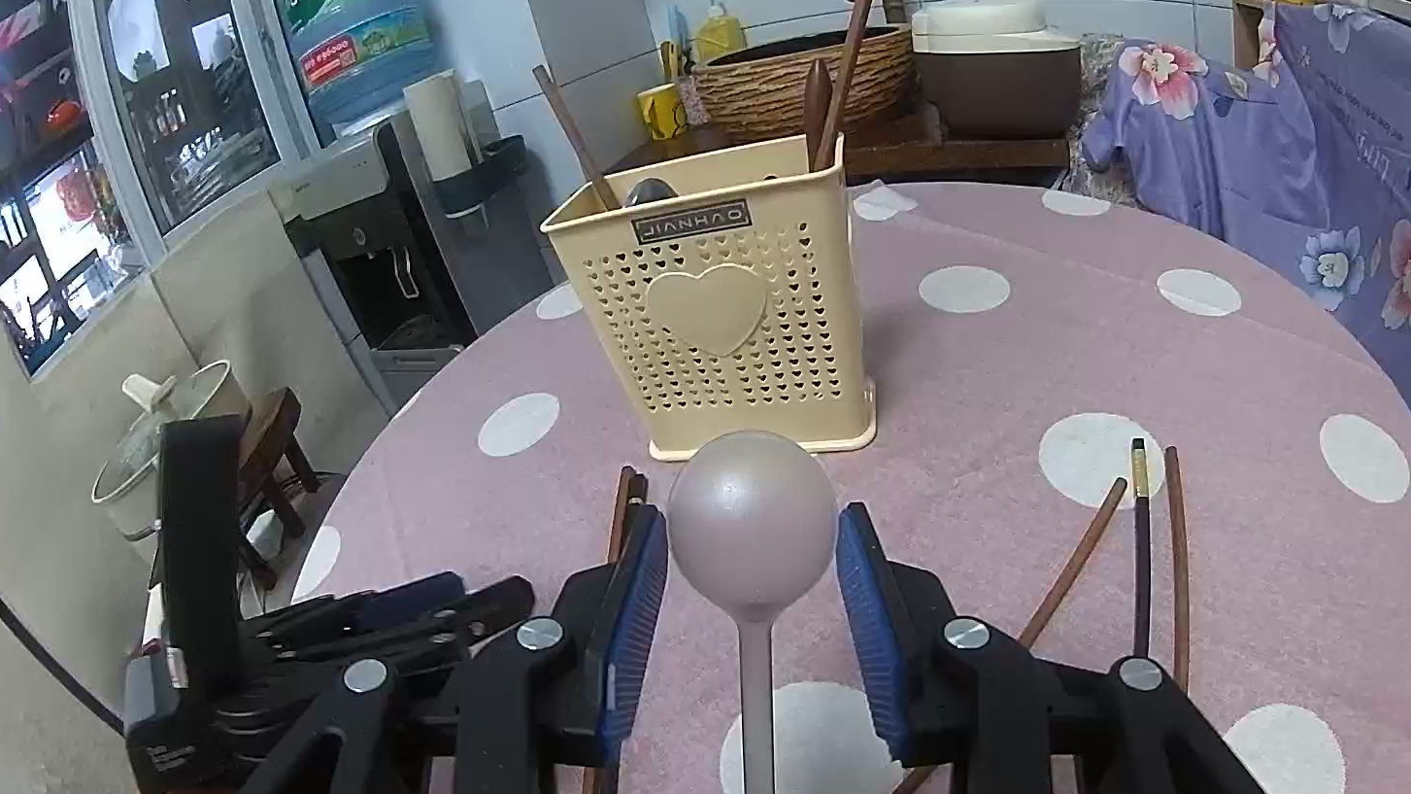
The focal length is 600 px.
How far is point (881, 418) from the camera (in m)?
0.335
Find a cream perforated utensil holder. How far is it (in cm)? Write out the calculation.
Location: (722, 300)
Edges: (591, 322), (855, 289)
Span in pixels = √((855 - 591)² + (322 - 289)²) = 266 px
Physical span ≈ 13.2 cm
Depth = focal length · physical span / span in pixels = 600 · 13.2 / 266 = 29.8 cm
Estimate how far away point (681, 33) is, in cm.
115.4
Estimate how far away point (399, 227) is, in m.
0.840
